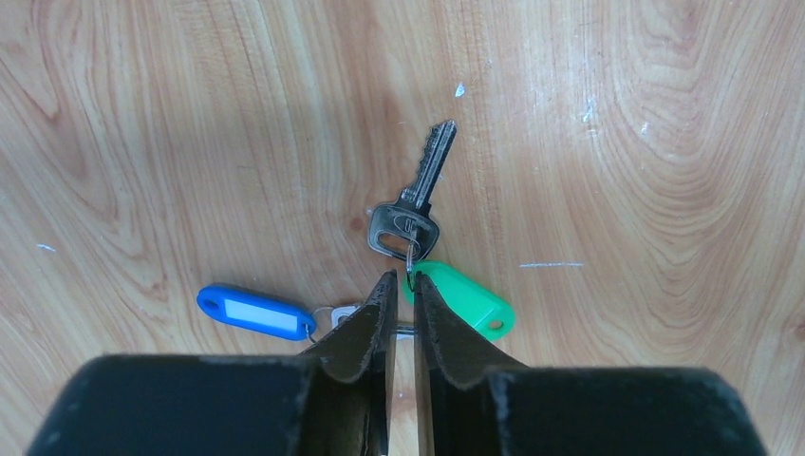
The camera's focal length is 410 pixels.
Is the blue-tagged key at [255, 312] left or right of the gripper, and by how much? Tell me briefly.
=> Roughly 0.060 meters to the left.
Does the ray from the fingers go within 0.009 meters of the green-tagged key at [418, 204]? Yes or no?
=> No
From the camera, how far is the blue-tagged key at [255, 312]? Tell me briefly.
=> Looks like 0.163 meters.
